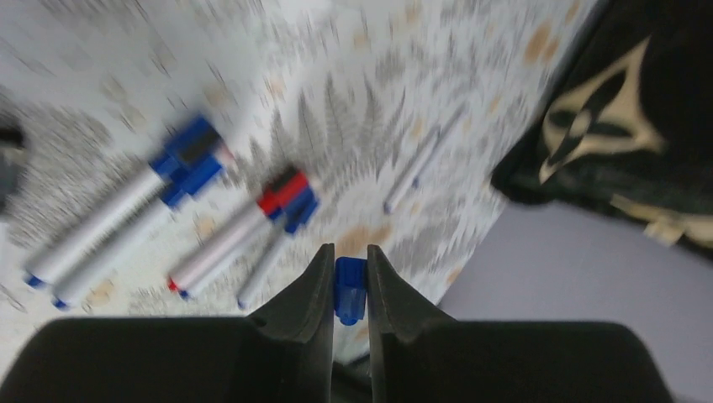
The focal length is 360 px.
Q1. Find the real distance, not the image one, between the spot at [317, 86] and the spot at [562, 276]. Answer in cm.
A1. 57.8 cm

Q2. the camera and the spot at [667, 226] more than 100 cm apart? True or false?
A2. false

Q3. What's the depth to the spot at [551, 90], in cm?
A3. 44.2 cm

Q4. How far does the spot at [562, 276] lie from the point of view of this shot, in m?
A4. 0.610 m

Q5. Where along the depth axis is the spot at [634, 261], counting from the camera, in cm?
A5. 54.1 cm

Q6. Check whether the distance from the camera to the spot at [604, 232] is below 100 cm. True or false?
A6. true

